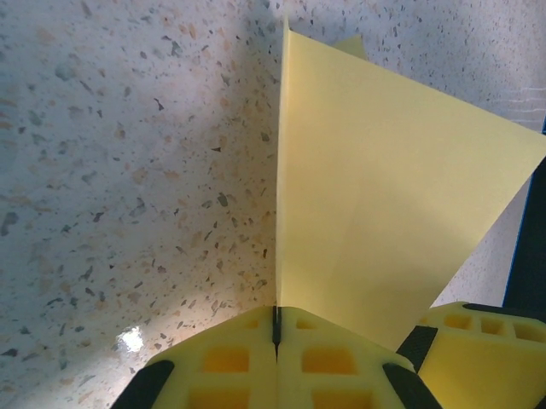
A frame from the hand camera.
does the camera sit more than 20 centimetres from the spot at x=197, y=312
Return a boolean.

false

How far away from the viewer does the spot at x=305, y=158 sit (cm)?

11.8

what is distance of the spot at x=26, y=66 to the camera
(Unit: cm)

6.6

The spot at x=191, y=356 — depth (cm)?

6.6

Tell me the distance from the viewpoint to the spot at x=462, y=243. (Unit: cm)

12.3

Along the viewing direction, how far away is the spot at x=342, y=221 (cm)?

12.1

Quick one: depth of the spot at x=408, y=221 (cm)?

12.1

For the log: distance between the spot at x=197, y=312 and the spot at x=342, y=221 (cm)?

5.9

